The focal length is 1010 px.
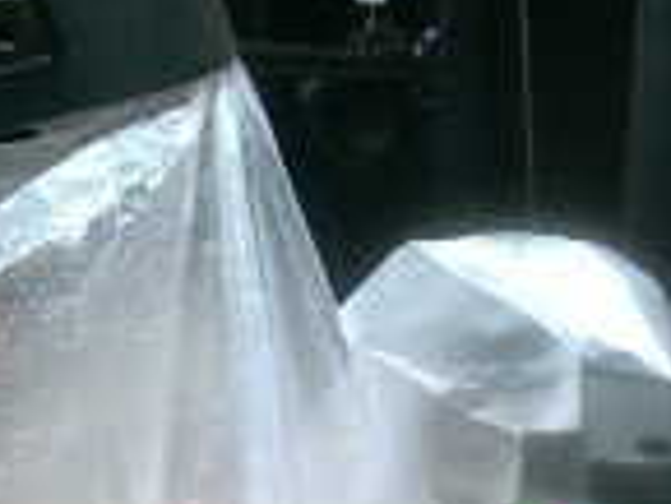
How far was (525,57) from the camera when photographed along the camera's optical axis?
1513mm

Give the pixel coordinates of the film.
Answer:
(71, 469)

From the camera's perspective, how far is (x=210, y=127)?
143 mm

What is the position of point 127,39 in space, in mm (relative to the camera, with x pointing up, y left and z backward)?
(25, 24, -134)

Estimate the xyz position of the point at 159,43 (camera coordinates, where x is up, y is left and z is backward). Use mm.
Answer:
(25, 20, -135)

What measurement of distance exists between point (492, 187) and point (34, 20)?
1.47 m

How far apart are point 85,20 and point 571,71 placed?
56.34 inches

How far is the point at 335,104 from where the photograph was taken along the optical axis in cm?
149.8

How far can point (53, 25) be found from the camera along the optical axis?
13.3 centimetres

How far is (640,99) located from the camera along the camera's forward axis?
4.752 feet

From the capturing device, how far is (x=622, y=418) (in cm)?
8.3

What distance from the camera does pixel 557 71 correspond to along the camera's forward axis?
150.4 centimetres

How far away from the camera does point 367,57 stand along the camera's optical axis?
1.45 m
